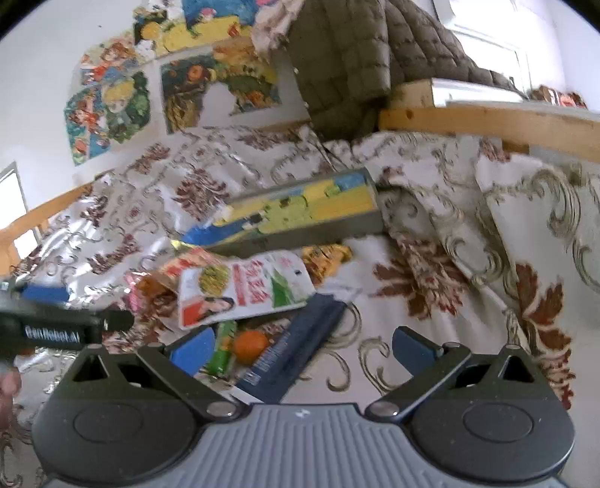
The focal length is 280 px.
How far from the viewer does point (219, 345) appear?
25.5 cm

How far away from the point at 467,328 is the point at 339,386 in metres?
0.118

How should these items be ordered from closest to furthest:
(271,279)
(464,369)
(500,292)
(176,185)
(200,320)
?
1. (464,369)
2. (500,292)
3. (200,320)
4. (271,279)
5. (176,185)

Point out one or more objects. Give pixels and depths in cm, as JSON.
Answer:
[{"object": "white pouch", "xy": [244, 291], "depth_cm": 31.3}, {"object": "brown quilted jacket", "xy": [345, 63], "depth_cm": 67.2}, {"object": "dark blue flat packet", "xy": [296, 351], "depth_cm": 23.6}, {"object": "grey tray", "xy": [300, 234], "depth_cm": 40.3}, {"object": "patterned satin bedspread", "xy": [431, 240], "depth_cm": 33.0}, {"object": "wooden bed rail", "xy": [487, 124], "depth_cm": 35.2}]

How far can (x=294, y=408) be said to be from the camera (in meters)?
0.056

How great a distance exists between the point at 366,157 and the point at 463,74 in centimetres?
43.8

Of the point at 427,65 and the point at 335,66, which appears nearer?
the point at 427,65

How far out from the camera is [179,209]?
0.660m

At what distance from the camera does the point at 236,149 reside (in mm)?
773

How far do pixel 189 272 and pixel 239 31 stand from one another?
1.221 meters

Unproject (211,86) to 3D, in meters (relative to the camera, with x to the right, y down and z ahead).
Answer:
(-0.417, -0.785, 1.025)

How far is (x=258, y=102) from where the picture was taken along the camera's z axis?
1.105 meters

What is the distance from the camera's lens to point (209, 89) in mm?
1029

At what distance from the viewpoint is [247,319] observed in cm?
30.9

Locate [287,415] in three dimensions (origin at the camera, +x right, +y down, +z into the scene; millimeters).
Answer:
(-4, 33, 53)

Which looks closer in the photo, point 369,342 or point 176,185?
point 369,342

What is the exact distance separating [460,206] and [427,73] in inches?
23.24

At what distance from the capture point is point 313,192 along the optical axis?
598 millimetres
